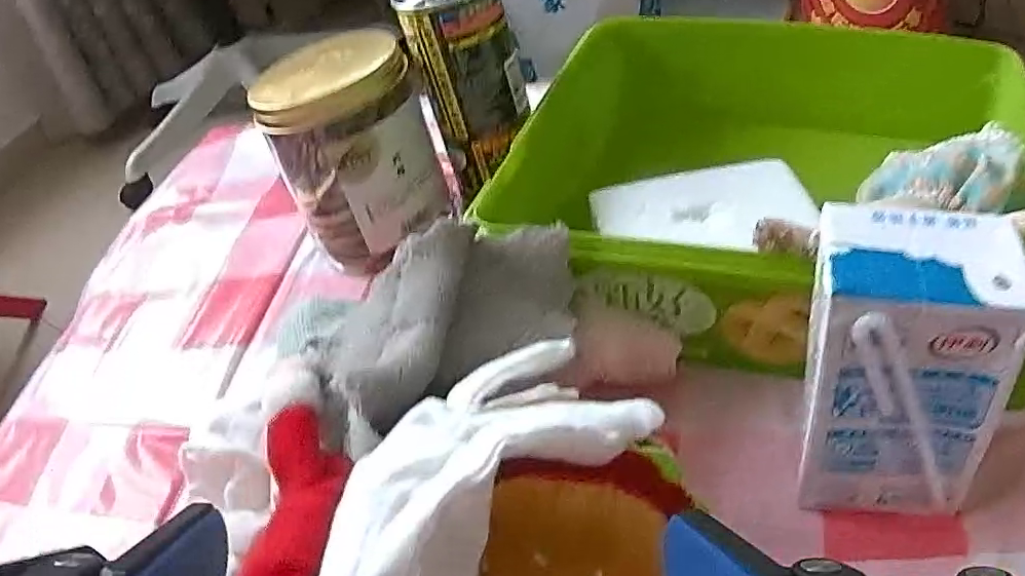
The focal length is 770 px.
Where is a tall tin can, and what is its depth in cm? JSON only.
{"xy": [451, 13], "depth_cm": 33.0}
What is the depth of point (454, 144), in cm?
38.5
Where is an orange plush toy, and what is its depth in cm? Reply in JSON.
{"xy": [571, 561], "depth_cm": 19.6}
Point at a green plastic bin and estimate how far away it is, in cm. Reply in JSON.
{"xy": [651, 98], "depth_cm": 42.1}
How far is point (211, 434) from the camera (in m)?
0.291
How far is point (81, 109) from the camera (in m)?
1.429
